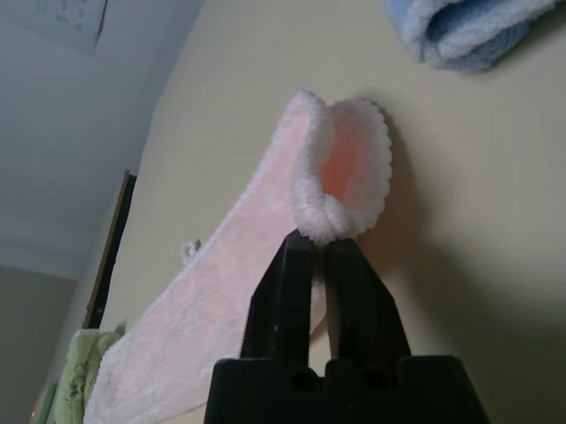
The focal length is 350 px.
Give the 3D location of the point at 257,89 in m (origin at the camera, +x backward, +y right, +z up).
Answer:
(-0.328, -0.020, 0.117)

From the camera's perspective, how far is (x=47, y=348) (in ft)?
7.032

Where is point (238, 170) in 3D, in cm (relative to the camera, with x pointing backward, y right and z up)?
(-30.2, -3.5, 3.7)

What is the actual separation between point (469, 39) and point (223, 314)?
182mm

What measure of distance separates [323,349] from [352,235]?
0.202 feet

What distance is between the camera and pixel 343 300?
8.7 cm

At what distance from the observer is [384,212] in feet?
0.464

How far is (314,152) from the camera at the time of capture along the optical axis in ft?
0.439

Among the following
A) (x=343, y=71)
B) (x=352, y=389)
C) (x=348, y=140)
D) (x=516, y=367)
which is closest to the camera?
(x=352, y=389)

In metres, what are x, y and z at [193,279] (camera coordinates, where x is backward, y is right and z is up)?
(-0.251, -0.062, -0.048)

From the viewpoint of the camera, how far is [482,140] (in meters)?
0.118

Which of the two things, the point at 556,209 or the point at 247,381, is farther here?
the point at 556,209

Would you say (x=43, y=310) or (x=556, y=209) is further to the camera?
(x=43, y=310)

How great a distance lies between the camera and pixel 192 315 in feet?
0.795

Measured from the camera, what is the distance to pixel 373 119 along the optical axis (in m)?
0.150

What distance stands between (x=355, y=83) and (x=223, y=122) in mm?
230

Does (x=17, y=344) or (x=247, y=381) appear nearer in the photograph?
(x=247, y=381)

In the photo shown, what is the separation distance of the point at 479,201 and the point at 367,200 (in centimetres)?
4.0

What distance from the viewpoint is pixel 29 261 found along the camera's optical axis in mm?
2372

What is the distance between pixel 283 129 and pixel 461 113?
0.288 feet

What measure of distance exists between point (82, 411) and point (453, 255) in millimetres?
546

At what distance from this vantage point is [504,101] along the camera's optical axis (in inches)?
4.52

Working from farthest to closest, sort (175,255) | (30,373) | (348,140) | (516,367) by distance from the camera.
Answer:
(30,373) → (175,255) → (348,140) → (516,367)
